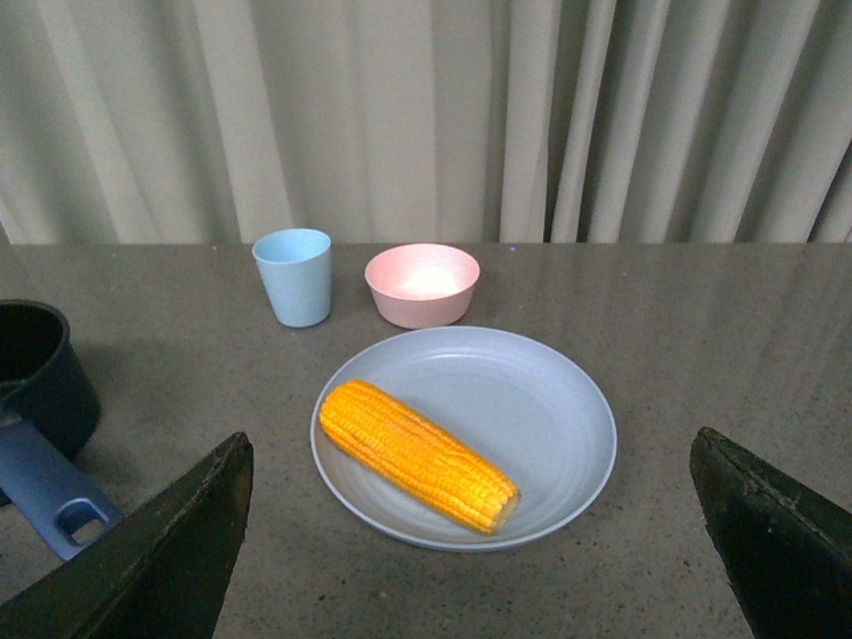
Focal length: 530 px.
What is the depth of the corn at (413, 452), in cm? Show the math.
Physical size ≈ 15.7 cm
Endpoints: (327, 396), (510, 516)
Size in the image = √((510 − 327)² + (516 − 396)²) = 219 px
Distance from the camera = focal length × physical size ÷ size in the image = 530 × 15.7 ÷ 219 = 38.0 cm
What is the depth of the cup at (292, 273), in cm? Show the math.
Physical size ≈ 10.3 cm
Endpoints: (292, 229), (292, 326)
Size in the image = 326 − 229 = 97 px
Distance from the camera = focal length × physical size ÷ size in the image = 530 × 10.3 ÷ 97 = 56.3 cm
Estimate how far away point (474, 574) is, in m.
0.33
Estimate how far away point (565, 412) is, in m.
0.43
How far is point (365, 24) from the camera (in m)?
0.57
